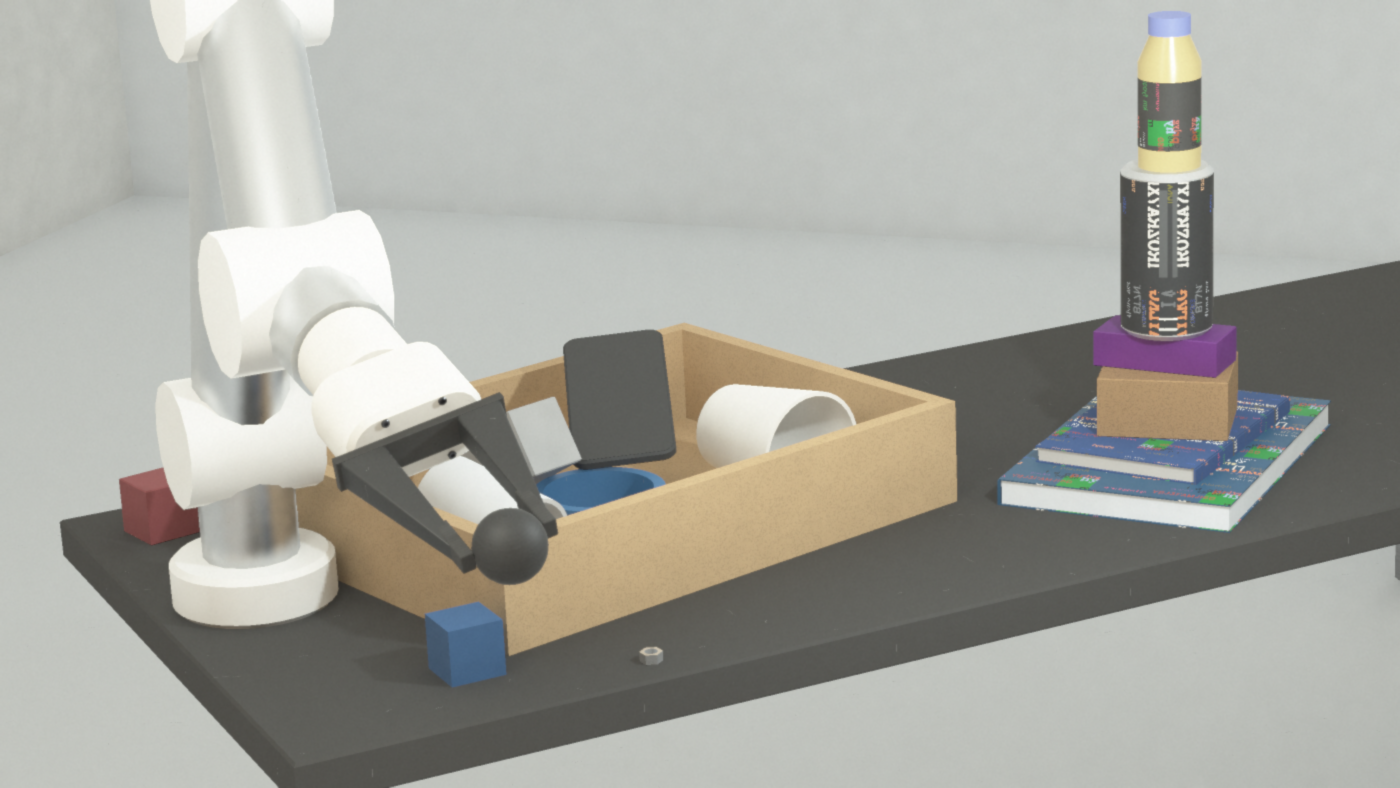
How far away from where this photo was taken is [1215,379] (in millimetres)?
2223

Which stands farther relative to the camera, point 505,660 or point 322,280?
point 505,660

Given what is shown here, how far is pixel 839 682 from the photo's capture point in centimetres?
375.8

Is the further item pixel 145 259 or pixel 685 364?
pixel 145 259

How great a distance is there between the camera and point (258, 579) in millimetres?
2041

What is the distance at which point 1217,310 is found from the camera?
8.720 ft

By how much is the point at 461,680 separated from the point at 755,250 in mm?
3797

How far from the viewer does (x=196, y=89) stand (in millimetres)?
1902

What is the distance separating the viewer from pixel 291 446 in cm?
203.6

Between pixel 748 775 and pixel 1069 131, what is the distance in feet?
7.644

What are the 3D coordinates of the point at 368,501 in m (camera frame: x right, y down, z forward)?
(-0.176, 0.057, 1.653)

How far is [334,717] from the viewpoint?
1.904m

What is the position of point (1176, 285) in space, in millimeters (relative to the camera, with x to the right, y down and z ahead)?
(338, -77, 2210)

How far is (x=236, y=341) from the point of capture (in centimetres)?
177.1

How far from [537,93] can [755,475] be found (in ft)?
12.834

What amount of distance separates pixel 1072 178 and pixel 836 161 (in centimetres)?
44.8

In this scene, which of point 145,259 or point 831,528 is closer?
point 831,528
